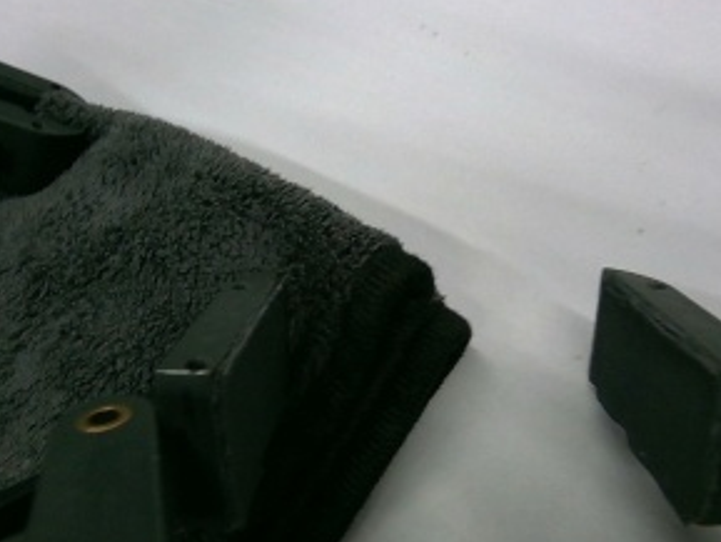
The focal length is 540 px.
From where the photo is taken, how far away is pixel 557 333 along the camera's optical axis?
0.115 m

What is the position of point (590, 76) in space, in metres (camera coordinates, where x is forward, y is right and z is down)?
(0.149, 0.065, -0.055)

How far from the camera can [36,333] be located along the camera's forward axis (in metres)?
0.109

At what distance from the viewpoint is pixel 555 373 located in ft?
0.364

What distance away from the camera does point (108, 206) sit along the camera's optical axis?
128mm

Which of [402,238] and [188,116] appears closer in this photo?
[402,238]

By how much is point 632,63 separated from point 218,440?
0.147m

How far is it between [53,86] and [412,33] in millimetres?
114

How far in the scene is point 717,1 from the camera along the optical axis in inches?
5.93

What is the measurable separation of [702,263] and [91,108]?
0.560ft

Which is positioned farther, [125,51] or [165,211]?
[125,51]

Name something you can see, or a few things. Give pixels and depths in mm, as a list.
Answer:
- towel [56,283]: 117 mm

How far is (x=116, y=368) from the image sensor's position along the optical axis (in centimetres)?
9.9

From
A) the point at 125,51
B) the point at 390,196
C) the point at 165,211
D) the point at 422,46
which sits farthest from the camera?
the point at 125,51

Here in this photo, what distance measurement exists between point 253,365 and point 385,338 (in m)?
0.027

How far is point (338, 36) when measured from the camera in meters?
0.188

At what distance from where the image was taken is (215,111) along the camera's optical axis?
0.184 m

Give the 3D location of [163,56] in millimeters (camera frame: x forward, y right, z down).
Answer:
(209, -74, -81)
